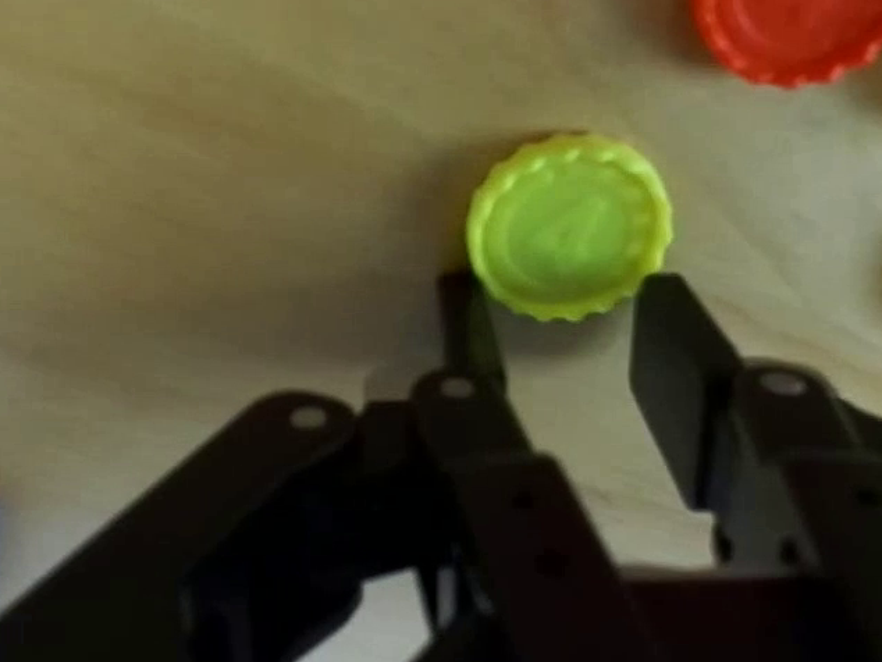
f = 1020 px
Q: Can I get the width of the yellow disc (cm)?
A: 3.3
Q: Can you tell how far the yellow disc is from the camera (cm)?
A: 15.9
